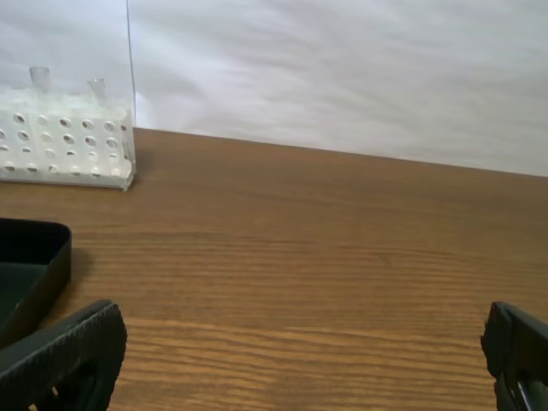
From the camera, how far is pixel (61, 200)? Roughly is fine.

17 inches.

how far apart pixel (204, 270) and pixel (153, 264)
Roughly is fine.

2 inches.

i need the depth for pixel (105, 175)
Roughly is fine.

18 inches.

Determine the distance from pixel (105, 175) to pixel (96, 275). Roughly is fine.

6 inches.

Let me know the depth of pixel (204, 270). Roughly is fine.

14 inches.

